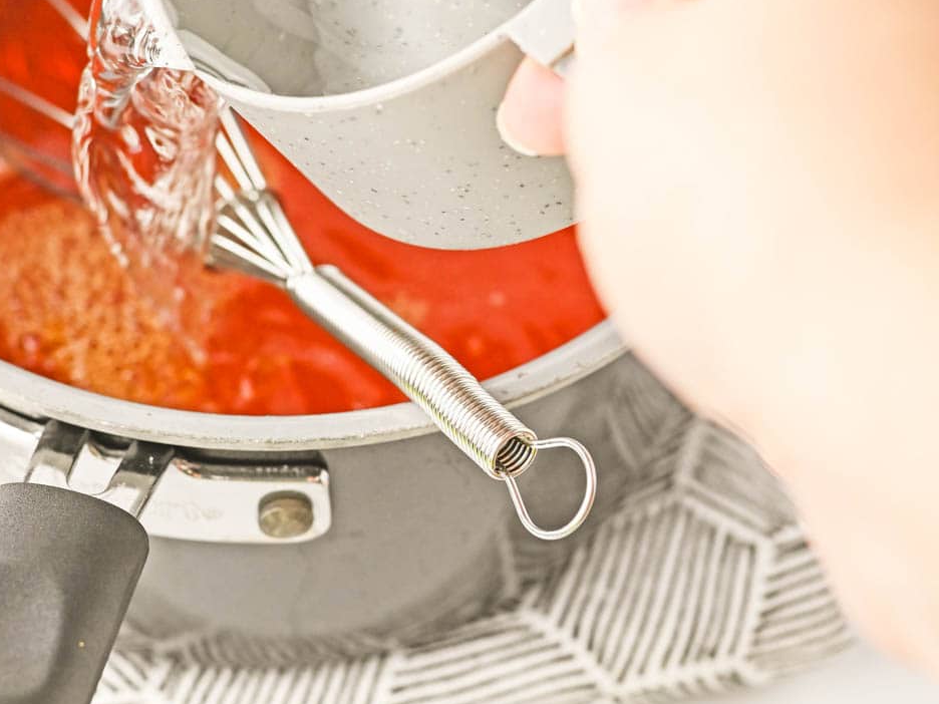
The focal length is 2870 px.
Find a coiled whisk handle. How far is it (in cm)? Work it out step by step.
Location: (434, 387)
Edge pixels: (297, 272), (587, 517)
Size in the image = √((587 - 297)² + (517 - 272)²) = 380 px
Physical size ≈ 6.3 cm
Distance = focal length × physical size / size in the image = 2870 × 6.3 / 380 = 47.6 cm
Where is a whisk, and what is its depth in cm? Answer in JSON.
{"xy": [253, 245], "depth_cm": 54.0}
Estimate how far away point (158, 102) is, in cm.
54.3
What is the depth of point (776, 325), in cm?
37.8
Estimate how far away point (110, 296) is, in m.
0.588
